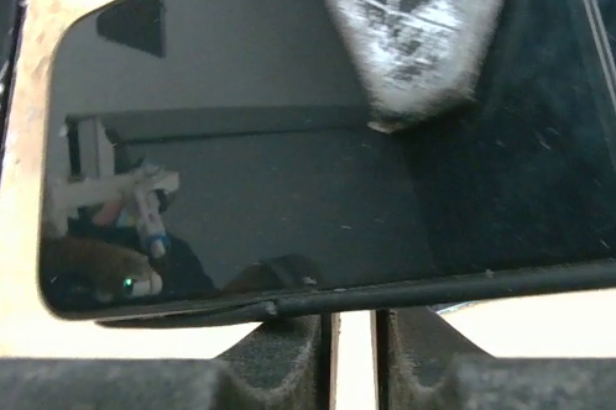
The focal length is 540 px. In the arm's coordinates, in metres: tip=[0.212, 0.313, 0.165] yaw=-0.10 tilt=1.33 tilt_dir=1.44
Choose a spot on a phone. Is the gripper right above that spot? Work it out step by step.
Phone: pixel (246, 201)
Where the gripper would land: (355, 264)
Gap right in the image ~ -0.026 m
Gap up in the image ~ -0.009 m (measured in the arm's xy plane; from this camera angle, the point appears above the landing spot)
Image right, in the arm's axes = (cos(yaw), sin(yaw)) = (cos(-0.10), sin(-0.10)) = (0.995, -0.100)
Image up, in the arm's axes = (-sin(yaw), cos(yaw)) = (0.100, 0.995)
Move = gap right * image right + gap up * image up = -0.026 * (0.995, -0.100) + (-0.009) * (0.100, 0.995) = (-0.027, -0.006) m
Goal = tip + move = (0.212, 0.313) + (-0.027, -0.006) = (0.185, 0.307) m
Length of the move = sqrt((-0.027)**2 + (-0.006)**2) = 0.028 m
Lined up (within 0.02 m)? 0.028 >= 0.02, so no
